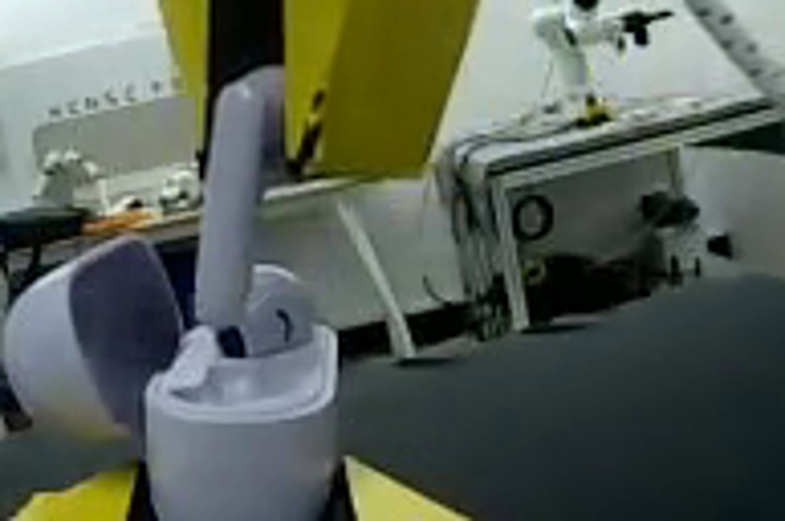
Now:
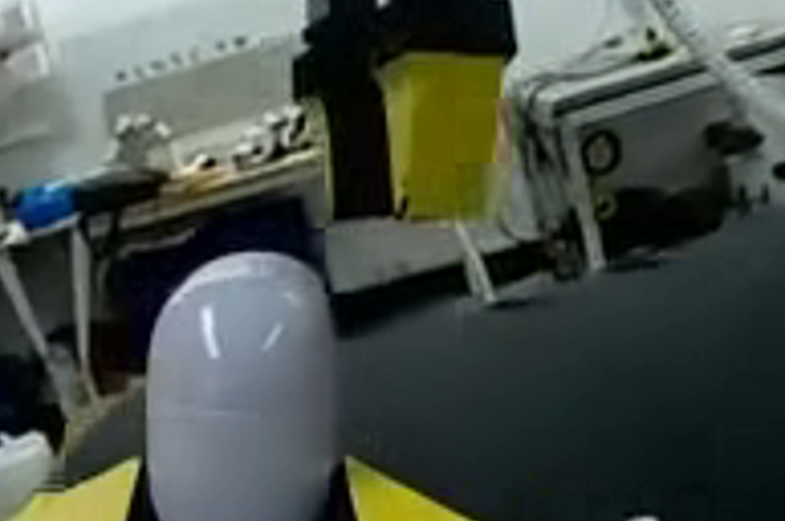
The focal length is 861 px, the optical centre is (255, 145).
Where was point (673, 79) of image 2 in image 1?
[610, 146]
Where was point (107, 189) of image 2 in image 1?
[31, 223]
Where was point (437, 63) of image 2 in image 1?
moved
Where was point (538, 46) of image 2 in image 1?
[476, 108]
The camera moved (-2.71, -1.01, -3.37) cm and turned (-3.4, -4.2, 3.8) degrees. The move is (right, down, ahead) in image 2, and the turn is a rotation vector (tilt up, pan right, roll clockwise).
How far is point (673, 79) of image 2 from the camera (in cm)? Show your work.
Same point in image 1: (610, 146)
Lens distortion: too large to triangulate
Depth ~ 206.3 cm
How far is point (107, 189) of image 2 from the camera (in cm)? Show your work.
Same point in image 1: (31, 223)
Lens distortion: small
Without the rotation = (31, 223) rotated by (3.4, 4.2, -3.8) degrees = (102, 183)
Disparity in y = 183 - 189 = -6 px, too small to triangulate
Depth ~ 271.0 cm
